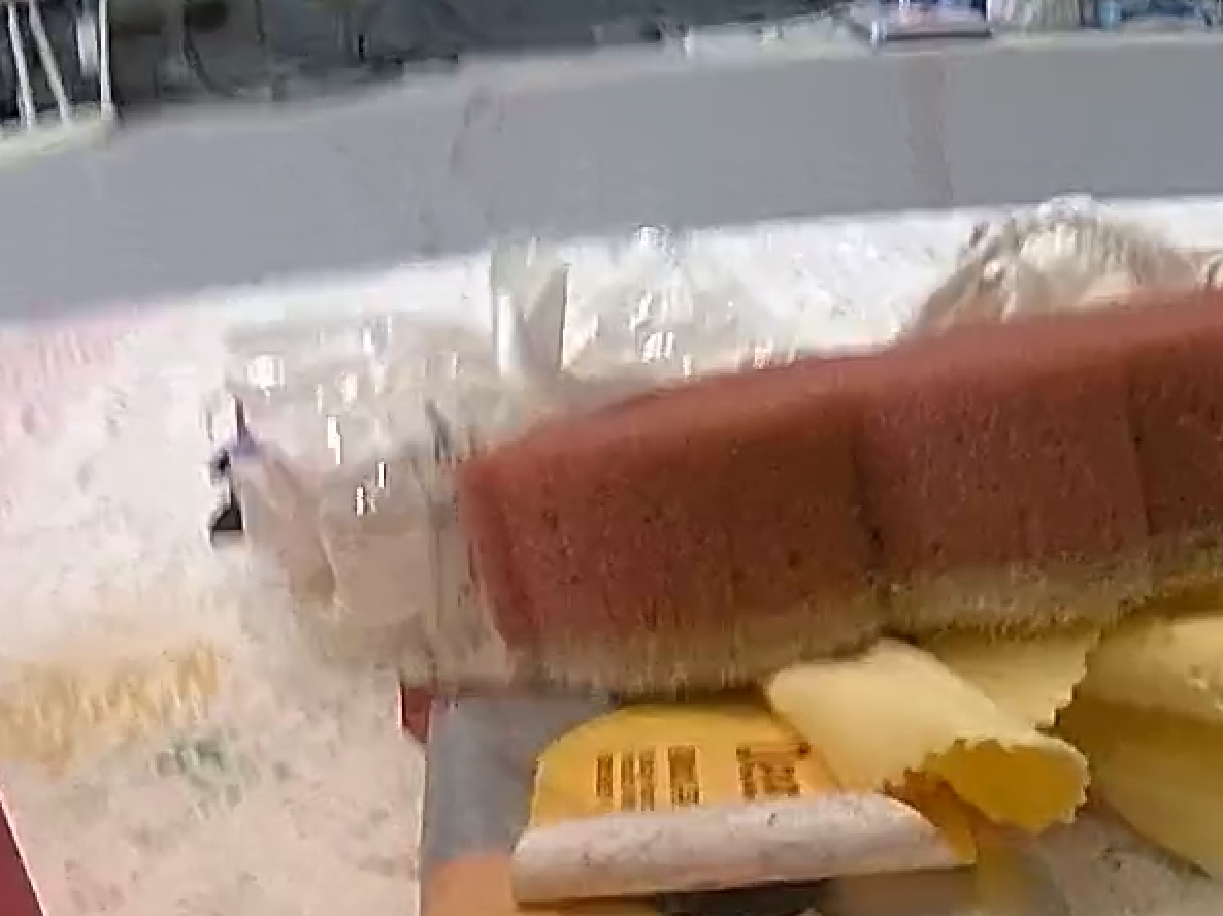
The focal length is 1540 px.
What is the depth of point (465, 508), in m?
0.197
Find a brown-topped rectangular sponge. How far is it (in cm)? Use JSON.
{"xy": [1001, 477], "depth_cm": 17.3}
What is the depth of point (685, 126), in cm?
152.0
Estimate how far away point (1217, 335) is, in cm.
16.7
